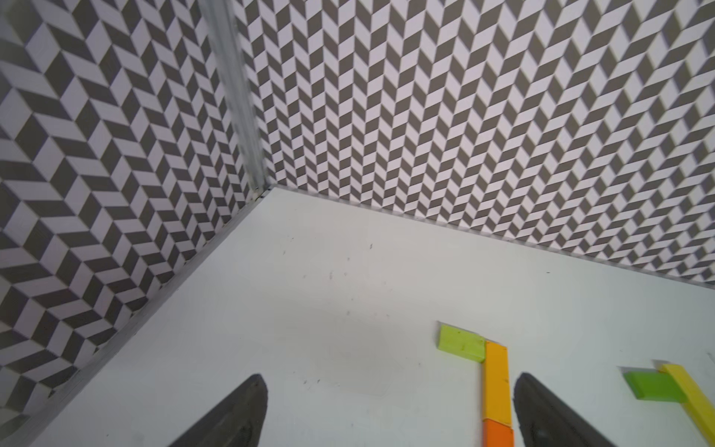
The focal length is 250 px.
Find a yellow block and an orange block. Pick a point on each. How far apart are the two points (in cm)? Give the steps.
Yellow block: pixel (497, 402), depth ≈ 28.9 cm
Orange block: pixel (495, 430), depth ≈ 27.0 cm
Difference across the image ≈ 2.1 cm
Depth difference = 28.9 − 27.0 = 1.9 cm
Total distance = √(difference across the image² + depth difference²) = √(2.1² + 1.9²) = 2.8 cm
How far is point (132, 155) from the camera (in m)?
0.314
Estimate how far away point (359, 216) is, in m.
0.509
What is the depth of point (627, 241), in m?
0.469
